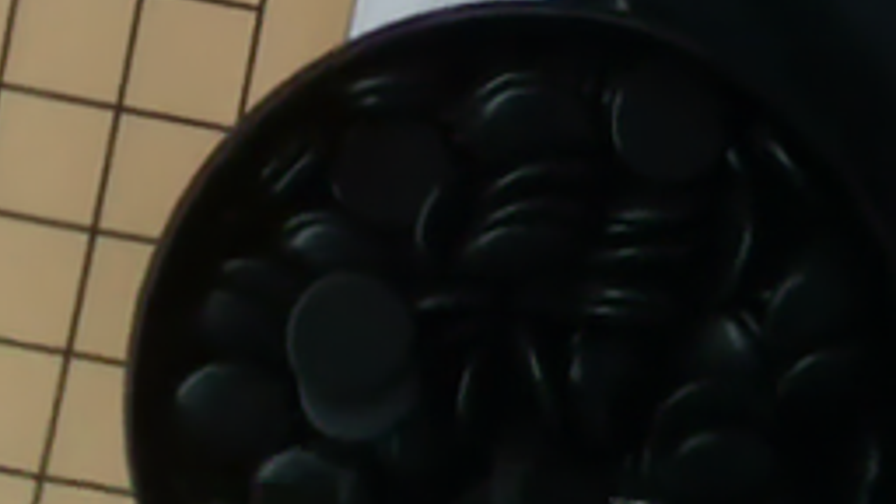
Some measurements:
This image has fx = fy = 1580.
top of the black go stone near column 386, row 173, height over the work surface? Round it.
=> 4 cm
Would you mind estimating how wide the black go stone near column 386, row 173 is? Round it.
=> 2 cm
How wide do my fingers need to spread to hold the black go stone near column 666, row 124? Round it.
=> 2 cm
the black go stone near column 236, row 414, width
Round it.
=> 2 cm
